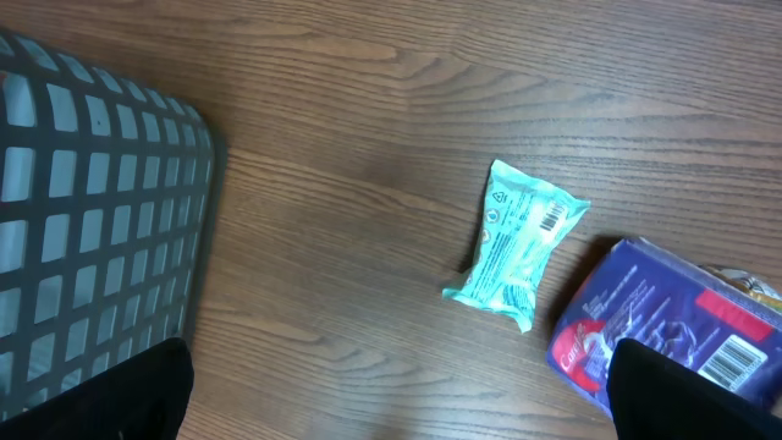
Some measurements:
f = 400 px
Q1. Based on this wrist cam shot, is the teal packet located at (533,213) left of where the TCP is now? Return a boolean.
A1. false

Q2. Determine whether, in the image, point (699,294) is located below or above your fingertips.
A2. above

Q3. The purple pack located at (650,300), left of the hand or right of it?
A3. right

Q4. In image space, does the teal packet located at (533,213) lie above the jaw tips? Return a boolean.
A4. true

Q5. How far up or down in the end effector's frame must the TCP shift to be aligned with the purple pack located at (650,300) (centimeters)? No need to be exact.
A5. down: 9 centimeters

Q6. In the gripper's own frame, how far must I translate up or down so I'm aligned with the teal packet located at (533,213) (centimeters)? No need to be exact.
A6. down: 7 centimeters

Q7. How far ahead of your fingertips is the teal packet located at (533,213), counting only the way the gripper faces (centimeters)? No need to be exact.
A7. 23 centimeters

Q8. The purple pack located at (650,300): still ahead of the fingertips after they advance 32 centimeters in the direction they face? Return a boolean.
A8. false

